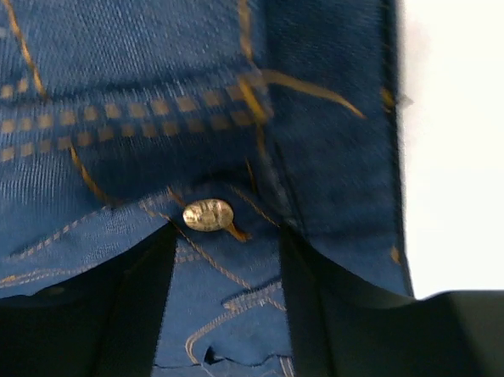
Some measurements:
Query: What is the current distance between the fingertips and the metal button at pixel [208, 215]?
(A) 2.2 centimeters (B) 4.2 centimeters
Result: (A)
